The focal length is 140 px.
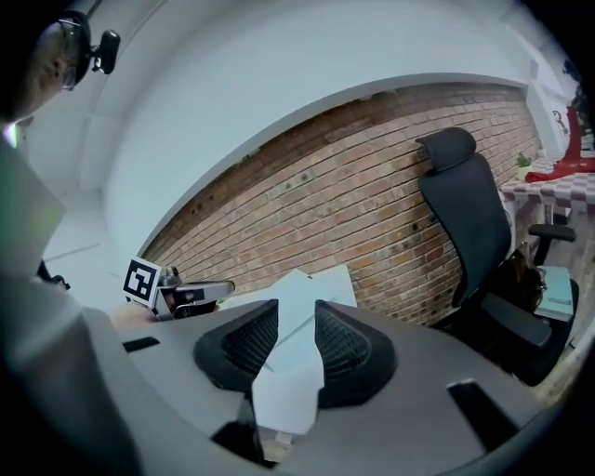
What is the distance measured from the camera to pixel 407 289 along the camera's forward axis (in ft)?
1.999

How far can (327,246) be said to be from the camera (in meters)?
0.656

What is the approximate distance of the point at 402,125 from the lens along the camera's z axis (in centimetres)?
45.9

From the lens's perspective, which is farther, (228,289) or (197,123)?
(197,123)

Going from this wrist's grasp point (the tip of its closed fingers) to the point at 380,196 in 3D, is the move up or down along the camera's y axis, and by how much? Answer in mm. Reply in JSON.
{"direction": "up", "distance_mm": 223}

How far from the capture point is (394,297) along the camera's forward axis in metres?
0.634

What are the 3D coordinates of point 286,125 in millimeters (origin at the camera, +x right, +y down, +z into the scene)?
(-40, -465, 505)

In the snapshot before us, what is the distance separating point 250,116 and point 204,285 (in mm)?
642

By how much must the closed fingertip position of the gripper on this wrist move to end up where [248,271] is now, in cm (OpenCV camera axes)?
(-27.3, 16.5, 68.3)

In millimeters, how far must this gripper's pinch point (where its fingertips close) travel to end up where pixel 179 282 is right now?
238

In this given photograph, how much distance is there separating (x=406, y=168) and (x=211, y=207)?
1046mm

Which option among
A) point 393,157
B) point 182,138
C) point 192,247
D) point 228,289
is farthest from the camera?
point 192,247

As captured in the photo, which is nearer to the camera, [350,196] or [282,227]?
[350,196]

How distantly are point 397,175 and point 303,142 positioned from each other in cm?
45.0

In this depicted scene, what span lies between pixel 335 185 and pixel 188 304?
2.090 feet

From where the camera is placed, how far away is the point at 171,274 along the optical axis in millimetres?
209

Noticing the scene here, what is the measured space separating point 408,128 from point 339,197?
0.487 meters

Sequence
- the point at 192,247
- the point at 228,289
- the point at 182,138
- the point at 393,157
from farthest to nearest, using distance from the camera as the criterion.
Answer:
the point at 192,247, the point at 182,138, the point at 393,157, the point at 228,289

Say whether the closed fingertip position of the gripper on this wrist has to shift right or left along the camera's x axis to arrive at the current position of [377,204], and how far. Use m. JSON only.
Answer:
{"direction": "right", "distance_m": 0.370}

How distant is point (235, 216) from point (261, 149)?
377 millimetres

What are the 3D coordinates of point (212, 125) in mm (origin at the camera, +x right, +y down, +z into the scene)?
(-401, -523, 513)

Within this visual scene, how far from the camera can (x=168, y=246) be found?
951 mm

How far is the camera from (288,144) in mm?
596

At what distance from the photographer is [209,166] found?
0.556 metres

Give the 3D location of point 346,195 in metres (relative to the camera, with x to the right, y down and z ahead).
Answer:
(0.222, -0.174, 0.591)

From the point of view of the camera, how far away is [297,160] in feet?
1.980
